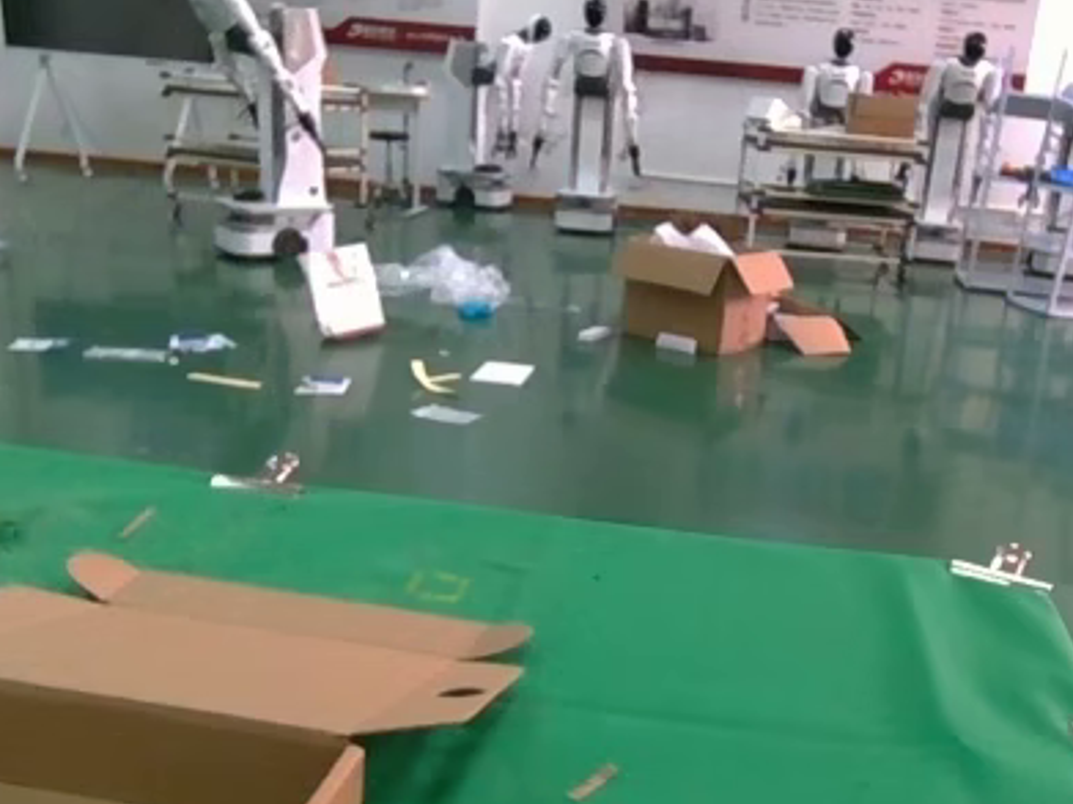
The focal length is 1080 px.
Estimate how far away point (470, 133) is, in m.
7.238
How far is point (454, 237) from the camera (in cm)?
650.4
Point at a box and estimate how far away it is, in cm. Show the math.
Pixel: (701, 294)
Opposite edges: (626, 287), (770, 307)
Size in the image = sqrt((770 - 626)**2 + (307 - 287)**2) = 145 px
Real size ~ 64.0 cm
Depth = focal length * real size / size in the image = 1080 * 64.0 / 145 = 476.7 cm
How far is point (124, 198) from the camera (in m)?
6.817
